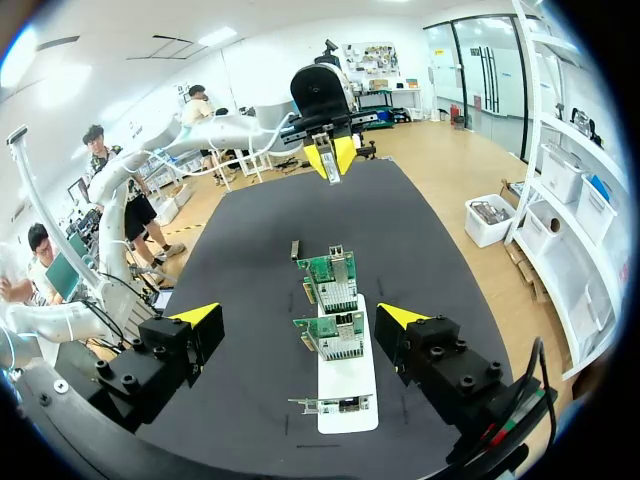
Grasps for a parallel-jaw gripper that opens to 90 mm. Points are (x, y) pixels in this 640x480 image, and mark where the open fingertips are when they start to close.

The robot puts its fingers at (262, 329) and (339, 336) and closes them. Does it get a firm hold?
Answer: No

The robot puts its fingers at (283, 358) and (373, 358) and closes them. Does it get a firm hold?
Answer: No

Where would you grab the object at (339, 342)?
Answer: [[291, 332], [375, 330]]

